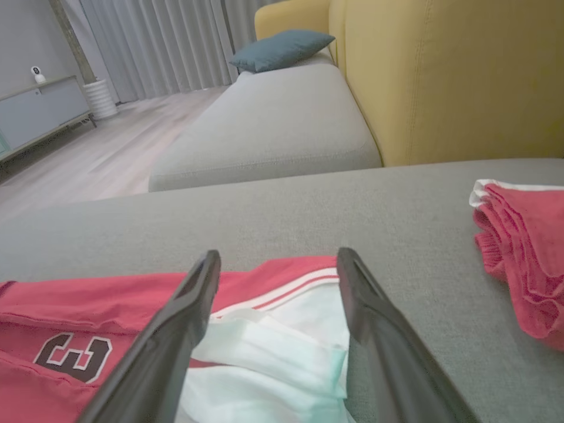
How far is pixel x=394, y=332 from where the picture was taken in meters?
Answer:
0.071 m.
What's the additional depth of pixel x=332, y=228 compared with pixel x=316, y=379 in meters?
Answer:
0.167 m.
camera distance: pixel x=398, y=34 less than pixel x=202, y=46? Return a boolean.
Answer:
True
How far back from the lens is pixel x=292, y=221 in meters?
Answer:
0.348 m.
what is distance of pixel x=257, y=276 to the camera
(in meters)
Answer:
0.251 m.
